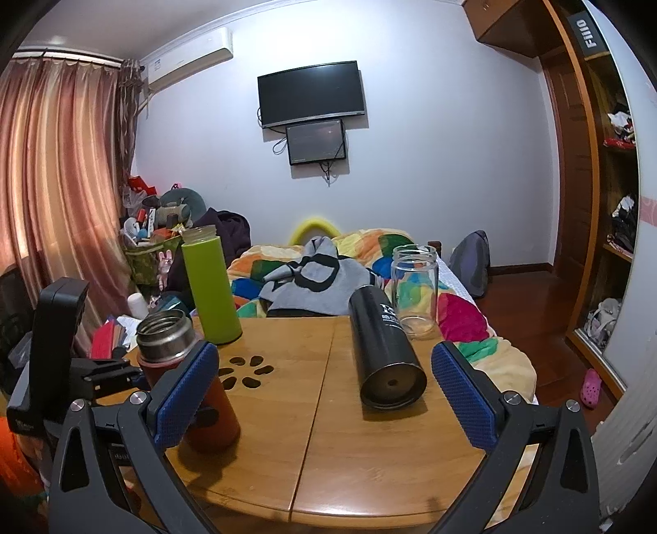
Input: Estimate depth: the surface at column 320, row 400. Use feet.
Output: 0.8 ft
Input: Estimate depth: the surface at column 180, row 217. Use feet.
Output: 5.6 ft
Input: Estimate depth: the surface at column 220, row 449. Use feet.
Output: 0.6 ft
Input: Estimate depth: the surface at column 251, row 120. Use feet.
Output: 5.3 ft
